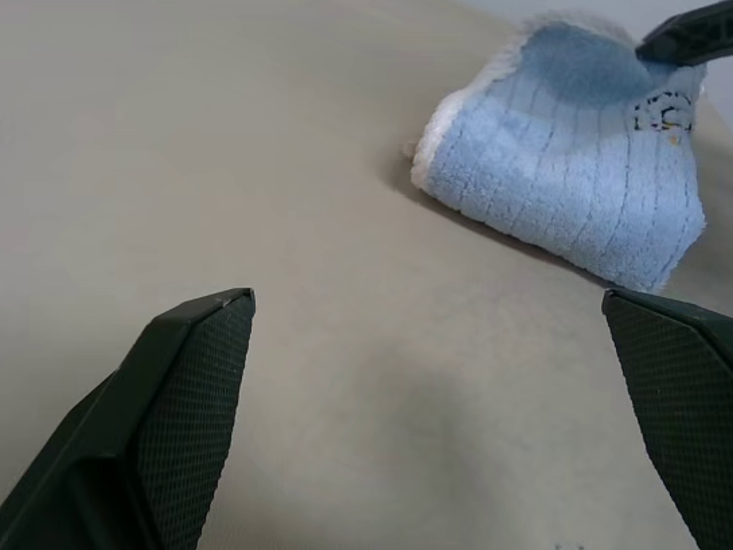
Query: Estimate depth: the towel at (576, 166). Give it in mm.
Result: Somewhere near 212 mm.
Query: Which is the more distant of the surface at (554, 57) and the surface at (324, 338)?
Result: The surface at (554, 57) is further away.
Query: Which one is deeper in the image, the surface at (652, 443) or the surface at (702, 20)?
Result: The surface at (702, 20), by depth.
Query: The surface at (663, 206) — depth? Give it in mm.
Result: Roughly 203 mm from the viewpoint.
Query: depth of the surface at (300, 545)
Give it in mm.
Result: I'd estimate 109 mm.
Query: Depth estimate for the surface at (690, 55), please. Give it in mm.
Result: It's 256 mm away.
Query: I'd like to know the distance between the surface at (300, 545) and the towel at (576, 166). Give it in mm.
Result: About 174 mm apart.
